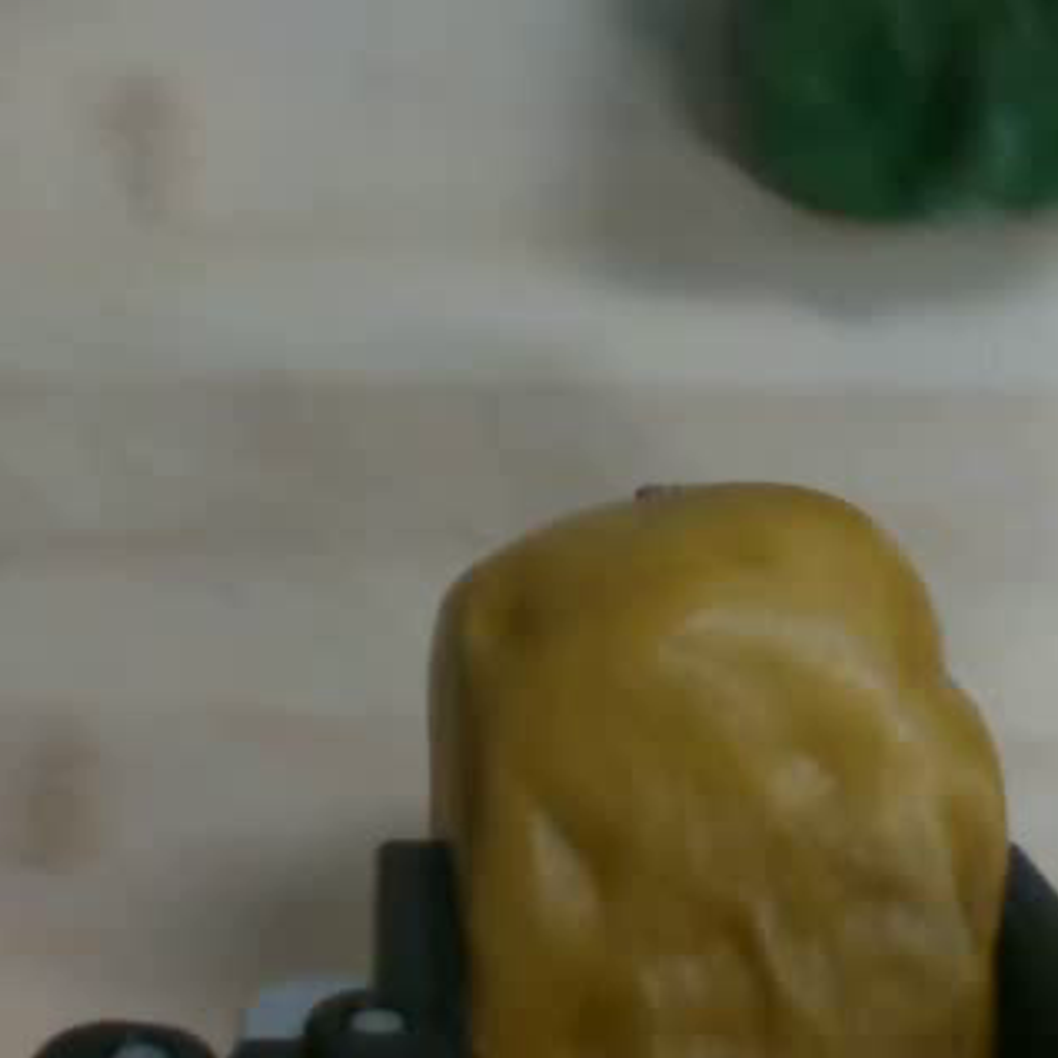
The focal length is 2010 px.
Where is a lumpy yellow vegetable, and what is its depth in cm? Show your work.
Location: (716, 780)
Edges: (460, 870), (1003, 870)
Span in pixels = 1003 - 460 = 543 px
Physical span ≈ 4.2 cm
Distance = focal length · physical span / span in pixels = 2010 · 4.2 / 543 = 15.5 cm
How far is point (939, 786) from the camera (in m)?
0.154
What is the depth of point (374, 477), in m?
0.281
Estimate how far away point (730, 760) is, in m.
0.152
